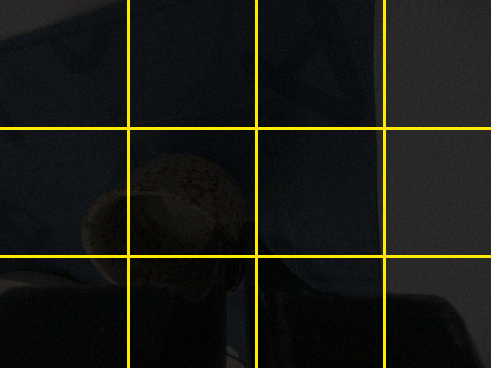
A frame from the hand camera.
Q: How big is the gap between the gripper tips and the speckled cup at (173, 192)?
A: 0.045 m
